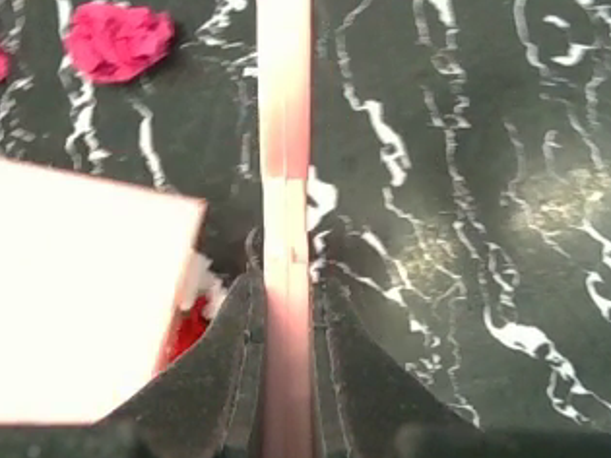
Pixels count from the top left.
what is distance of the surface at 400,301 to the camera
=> Its depth is about 0.424 m.
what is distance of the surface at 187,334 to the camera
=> Its depth is about 0.450 m.
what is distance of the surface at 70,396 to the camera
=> Its depth is about 0.313 m.
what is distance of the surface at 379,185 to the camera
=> Its depth is about 0.431 m.
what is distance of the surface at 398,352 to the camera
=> Its depth is about 0.423 m.
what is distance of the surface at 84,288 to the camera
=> Its depth is about 0.312 m.
